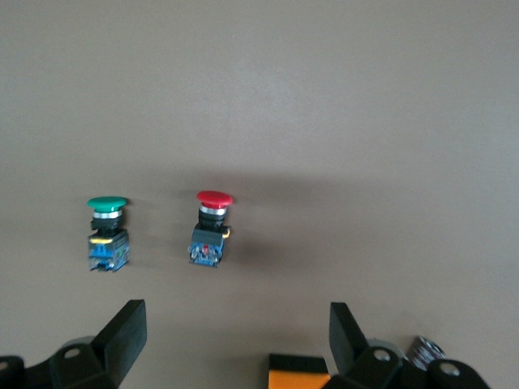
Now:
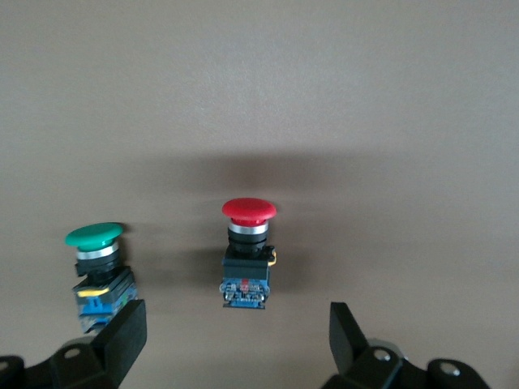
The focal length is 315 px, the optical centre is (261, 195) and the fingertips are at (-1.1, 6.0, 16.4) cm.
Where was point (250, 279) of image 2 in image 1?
[209, 244]
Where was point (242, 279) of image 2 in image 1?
[204, 244]
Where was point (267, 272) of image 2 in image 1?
[221, 242]
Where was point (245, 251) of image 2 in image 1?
[208, 225]
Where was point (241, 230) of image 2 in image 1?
[207, 211]
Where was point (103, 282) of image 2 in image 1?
[108, 235]
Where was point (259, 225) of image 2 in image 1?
[220, 209]
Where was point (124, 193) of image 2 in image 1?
[130, 177]
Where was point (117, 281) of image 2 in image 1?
[118, 237]
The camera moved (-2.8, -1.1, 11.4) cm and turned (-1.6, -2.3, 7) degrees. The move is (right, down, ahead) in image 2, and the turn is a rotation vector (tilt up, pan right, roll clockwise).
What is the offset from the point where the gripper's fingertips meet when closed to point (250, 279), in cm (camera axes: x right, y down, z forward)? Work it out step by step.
In image 1: (209, 244)
Lens distortion: small
Corrected for the turn = (209, 244) rotated by (1.6, 2.3, -7) degrees = (228, 240)
Shift in y = 240 - 279 = -39 px
Pixels from centre = 240 - 195 = 45 px
Depth = (focal length * move down - pixels from centre * move ahead) / shift = (315 * (-1.1) - 45 * 11.4) / (-39) = (-346.5 - 513) / (-39) = -859.5 / (-39) = 22.0 cm
Right of the camera = (x - centre x) * depth / focal length = (250 - 261) * 22.0 / 315 = -0.8 cm
Down from the camera = (y - centre y) * depth / focal length = (279 - 195) * 22.0 / 315 = 5.9 cm
From the fingertips = (right, down, depth) - fingertips = (-0.8, 5.9, 22.0) - (-1.1, 6.0, 16.4) = (0.3, -0.1, 5.6) cm
Between the fingers? no
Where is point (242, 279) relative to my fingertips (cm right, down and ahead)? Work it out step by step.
In image 1: (204, 244)
Lens distortion: small
Corrected for the turn = (204, 244) rotated by (1.6, 2.3, -7) degrees = (223, 241)
Shift in y = 241 - 279 = -38 px
Pixels from centre = 241 - 195 = 46 px
Depth = (focal length * move down - pixels from centre * move ahead) / shift = (315 * (-1.1) - 46 * 11.4) / (-38) = (-346.5 - 524.4) / (-38) = -870.9 / (-38) = 22.9 cm
Right of the camera = (x - centre x) * depth / focal length = (242 - 261) * 22.9 / 315 = -1.4 cm
Down from the camera = (y - centre y) * depth / focal length = (279 - 195) * 22.9 / 315 = 6.1 cm
From the fingertips = (right, down, depth) - fingertips = (-1.4, 6.1, 22.9) - (-1.1, 6.0, 16.4) = (-0.3, 0.1, 6.5) cm
Between the fingers? no
